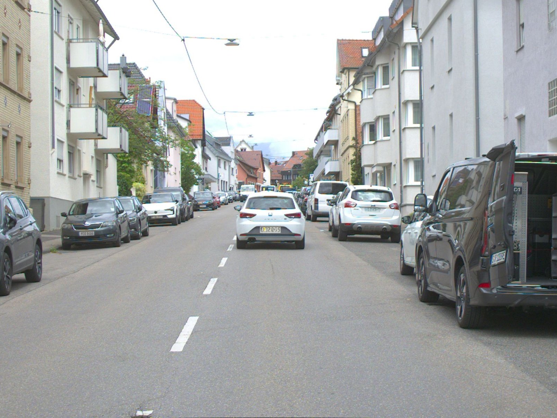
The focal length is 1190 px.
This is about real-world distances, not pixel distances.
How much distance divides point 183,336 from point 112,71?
41731 mm

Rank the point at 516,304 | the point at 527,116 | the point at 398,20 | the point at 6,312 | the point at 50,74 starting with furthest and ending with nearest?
the point at 398,20 → the point at 50,74 → the point at 527,116 → the point at 6,312 → the point at 516,304

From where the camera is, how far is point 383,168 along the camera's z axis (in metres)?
75.1

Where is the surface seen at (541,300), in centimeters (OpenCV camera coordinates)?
(274, 94, 1246)

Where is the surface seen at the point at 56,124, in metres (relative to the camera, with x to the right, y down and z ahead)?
(-8.79, -3.31, 47.02)

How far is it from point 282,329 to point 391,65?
5155 centimetres

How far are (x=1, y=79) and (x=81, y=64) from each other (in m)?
14.6

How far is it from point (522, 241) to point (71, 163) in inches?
1551

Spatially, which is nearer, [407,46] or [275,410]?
[275,410]

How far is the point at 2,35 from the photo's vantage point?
121 ft

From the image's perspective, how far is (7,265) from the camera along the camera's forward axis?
18.1 m

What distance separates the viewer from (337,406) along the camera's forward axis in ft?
28.0

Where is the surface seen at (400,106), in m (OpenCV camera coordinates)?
(6.44, -5.35, 62.87)

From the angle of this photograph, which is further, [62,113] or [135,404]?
[62,113]

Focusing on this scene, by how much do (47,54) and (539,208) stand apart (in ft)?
120

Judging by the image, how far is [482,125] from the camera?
3659cm

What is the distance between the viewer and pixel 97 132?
171 ft

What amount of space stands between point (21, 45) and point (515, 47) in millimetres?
16097

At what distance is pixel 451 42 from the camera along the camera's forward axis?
1635 inches

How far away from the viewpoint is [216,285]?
19.3 meters

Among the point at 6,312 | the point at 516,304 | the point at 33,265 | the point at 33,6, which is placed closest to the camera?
the point at 516,304

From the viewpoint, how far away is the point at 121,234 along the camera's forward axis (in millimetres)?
34030

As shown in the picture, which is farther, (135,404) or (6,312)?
(6,312)
